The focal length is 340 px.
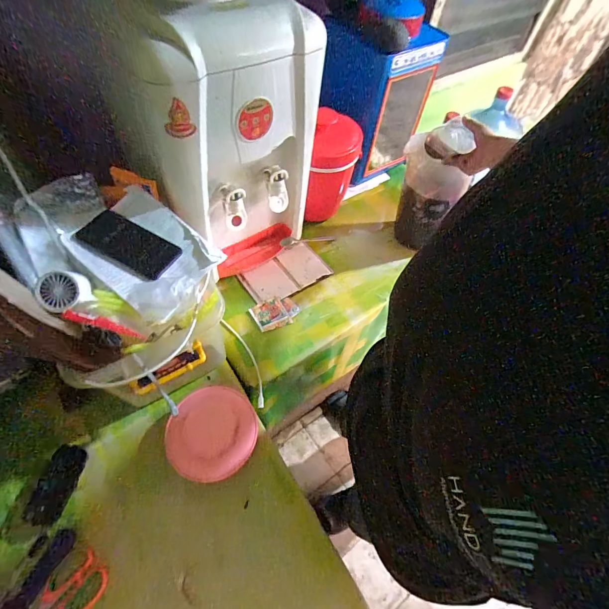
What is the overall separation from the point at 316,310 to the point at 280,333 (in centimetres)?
10.2

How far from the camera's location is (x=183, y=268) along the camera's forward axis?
536 mm

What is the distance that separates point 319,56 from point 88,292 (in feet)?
1.713

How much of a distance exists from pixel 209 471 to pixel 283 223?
1.839 ft

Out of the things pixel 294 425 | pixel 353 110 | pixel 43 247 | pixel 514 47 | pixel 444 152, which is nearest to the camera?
pixel 43 247

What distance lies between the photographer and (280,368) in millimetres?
759

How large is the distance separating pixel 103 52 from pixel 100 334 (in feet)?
1.192

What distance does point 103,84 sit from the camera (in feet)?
1.509

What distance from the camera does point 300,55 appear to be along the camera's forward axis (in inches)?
20.92

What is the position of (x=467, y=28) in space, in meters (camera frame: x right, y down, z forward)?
(0.631, -1.066, 1.326)

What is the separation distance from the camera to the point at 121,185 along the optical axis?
590 mm

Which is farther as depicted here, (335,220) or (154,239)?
(335,220)

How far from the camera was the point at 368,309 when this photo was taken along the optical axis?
0.817 meters

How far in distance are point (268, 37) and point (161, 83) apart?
18.1 centimetres

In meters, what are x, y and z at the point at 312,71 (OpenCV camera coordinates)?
(0.014, -0.397, 0.586)

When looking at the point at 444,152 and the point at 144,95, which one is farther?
the point at 444,152

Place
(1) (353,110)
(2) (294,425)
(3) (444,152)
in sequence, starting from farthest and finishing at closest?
(2) (294,425) → (1) (353,110) → (3) (444,152)

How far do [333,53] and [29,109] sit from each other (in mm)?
553

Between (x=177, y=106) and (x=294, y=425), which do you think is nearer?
(x=177, y=106)

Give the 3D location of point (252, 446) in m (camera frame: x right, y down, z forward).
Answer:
(-0.092, 0.248, 0.602)

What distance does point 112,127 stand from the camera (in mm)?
521

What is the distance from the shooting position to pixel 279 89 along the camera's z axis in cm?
55.7

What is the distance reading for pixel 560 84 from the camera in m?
2.059
